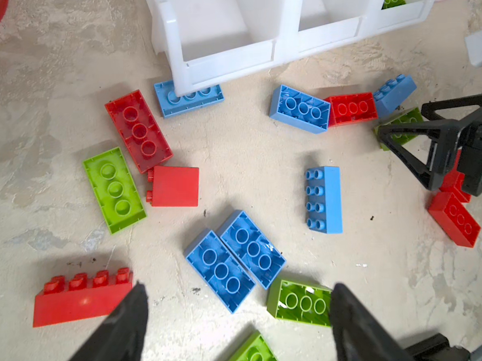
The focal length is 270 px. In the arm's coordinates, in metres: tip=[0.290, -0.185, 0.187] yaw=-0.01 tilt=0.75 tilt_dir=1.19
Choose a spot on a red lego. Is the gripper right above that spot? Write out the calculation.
Red lego: pixel (82, 300)
Spot straight below the gripper: (176, 240)
Offset right in the image ~ -0.069 m
Offset up in the image ~ -0.033 m
Image right, in the arm's axes = (cos(yaw), sin(yaw)) = (cos(-0.01), sin(-0.01)) = (1.000, -0.010)
Image up, in the arm's axes = (-sin(yaw), cos(yaw)) = (0.010, 1.000)
Move = offset right * image right + offset up * image up = -0.069 * (1.000, -0.010) + (-0.033) * (0.010, 1.000) = (-0.069, -0.032) m
Target = tip + move = (0.290, -0.185) + (-0.069, -0.032) = (0.221, -0.217) m
Length of the move = sqrt((-0.069)**2 + (-0.032)**2) = 0.076 m
Lined up (within 0.02 m)? 0.076 >= 0.02, so no
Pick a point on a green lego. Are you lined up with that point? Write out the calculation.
Green lego: pixel (302, 302)
Spot straight below the gripper: (176, 240)
Offset right in the image ~ 0.126 m
Offset up in the image ~ -0.059 m
Image right, in the arm's axes = (cos(yaw), sin(yaw)) = (cos(-0.01), sin(-0.01)) = (1.000, -0.010)
Image up, in the arm's axes = (-sin(yaw), cos(yaw)) = (0.010, 1.000)
Move = offset right * image right + offset up * image up = 0.126 * (1.000, -0.010) + (-0.059) * (0.010, 1.000) = (0.125, -0.060) m
Target = tip + move = (0.290, -0.185) + (0.125, -0.060) = (0.415, -0.245) m
Length of the move = sqrt(0.125**2 + (-0.060)**2) = 0.139 m
Lined up (within 0.02 m)? 0.139 >= 0.02, so no
